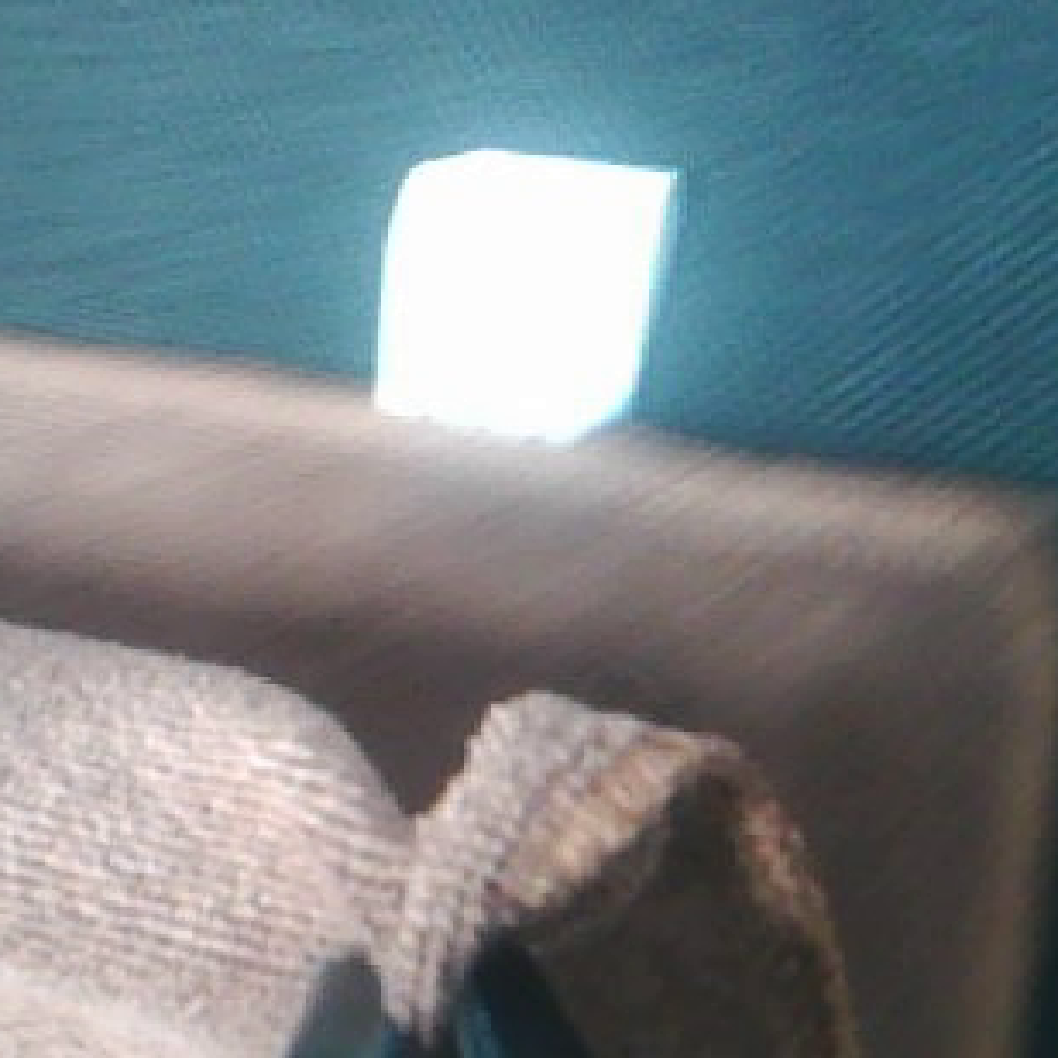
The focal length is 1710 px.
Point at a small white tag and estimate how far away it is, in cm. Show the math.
Position in the image: (520, 290)
Opposite edges: (501, 435), (540, 156)
Size in the image = √((540 − 501)² + (435 − 156)²) = 282 px
Actual size ≈ 2.5 cm
Depth = focal length × actual size ÷ size in the image = 1710 × 2.5 ÷ 282 = 15.2 cm
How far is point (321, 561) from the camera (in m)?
0.164
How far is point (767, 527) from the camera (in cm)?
14.4
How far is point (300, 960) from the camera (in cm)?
13.3
